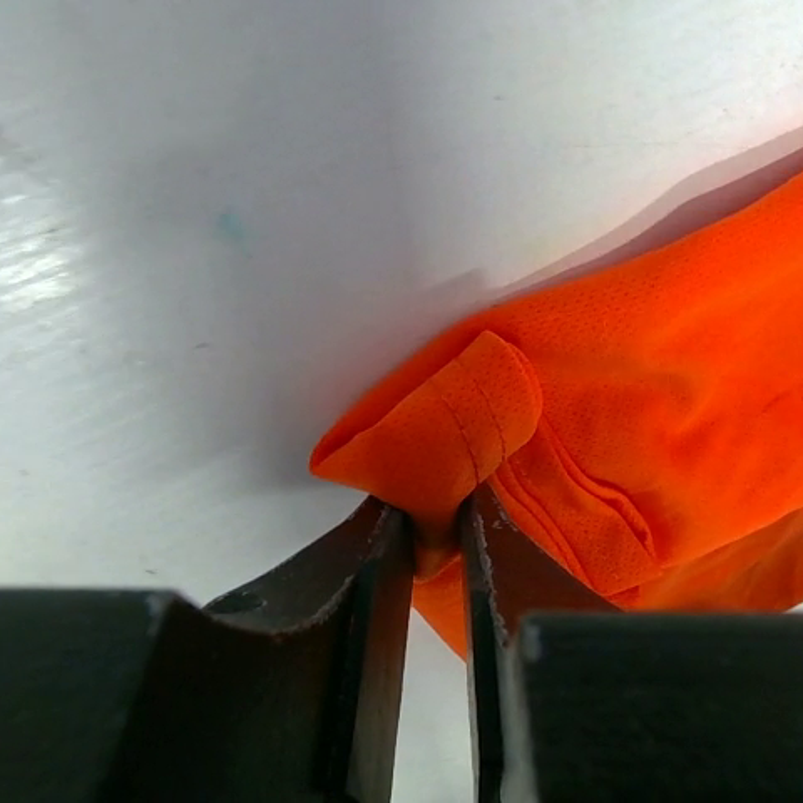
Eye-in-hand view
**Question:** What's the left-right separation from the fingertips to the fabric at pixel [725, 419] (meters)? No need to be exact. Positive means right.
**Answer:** +0.07

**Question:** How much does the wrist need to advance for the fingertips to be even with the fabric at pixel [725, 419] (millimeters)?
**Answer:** 22

